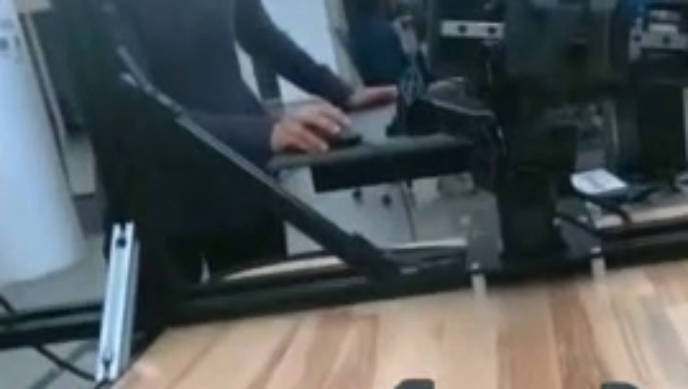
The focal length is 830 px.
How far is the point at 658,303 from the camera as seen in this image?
539mm

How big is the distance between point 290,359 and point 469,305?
0.136m

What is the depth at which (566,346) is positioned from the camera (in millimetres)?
507

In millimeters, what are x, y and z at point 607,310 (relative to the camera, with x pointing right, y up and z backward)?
(180, -79, -542)

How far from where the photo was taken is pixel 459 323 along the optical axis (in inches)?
22.62

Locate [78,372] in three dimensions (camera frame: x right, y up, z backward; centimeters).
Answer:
(-19.6, -13.4, -63.0)

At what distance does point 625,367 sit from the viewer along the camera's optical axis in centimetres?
46.7

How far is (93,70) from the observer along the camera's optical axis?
72.1 cm

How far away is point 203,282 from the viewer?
0.750 metres

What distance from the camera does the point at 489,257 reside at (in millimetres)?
644

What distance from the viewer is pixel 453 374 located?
0.502m

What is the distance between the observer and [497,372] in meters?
0.494

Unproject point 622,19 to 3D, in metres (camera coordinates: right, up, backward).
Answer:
(0.181, 0.113, -0.531)
